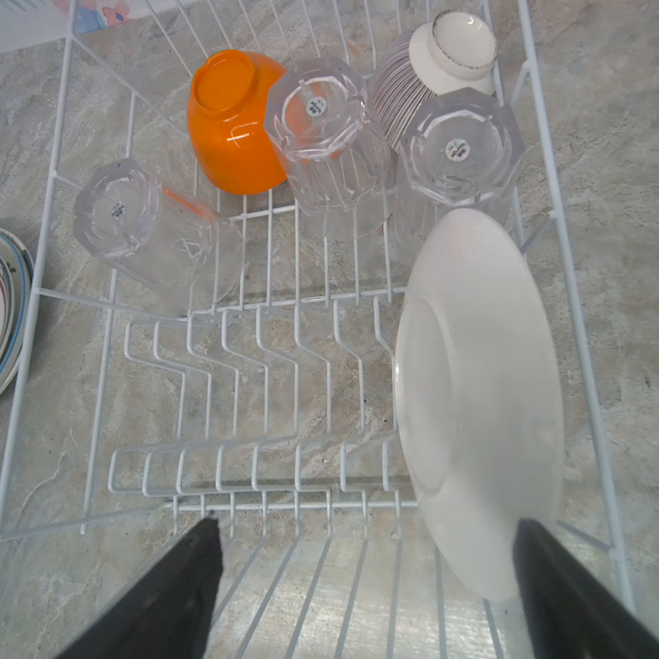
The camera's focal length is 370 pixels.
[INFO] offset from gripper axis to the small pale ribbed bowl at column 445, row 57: right: 5.6 centimeters, up: 12.9 centimeters
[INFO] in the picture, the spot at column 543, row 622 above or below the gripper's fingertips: below
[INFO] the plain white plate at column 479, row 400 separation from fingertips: 7.2 centimeters
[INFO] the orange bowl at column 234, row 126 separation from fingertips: 30.1 centimeters
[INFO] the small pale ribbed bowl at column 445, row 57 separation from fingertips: 27.4 centimeters
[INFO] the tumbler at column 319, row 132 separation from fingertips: 21.1 centimeters
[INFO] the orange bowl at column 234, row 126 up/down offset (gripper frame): up: 9.1 centimeters
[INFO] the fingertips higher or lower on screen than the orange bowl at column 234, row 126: lower
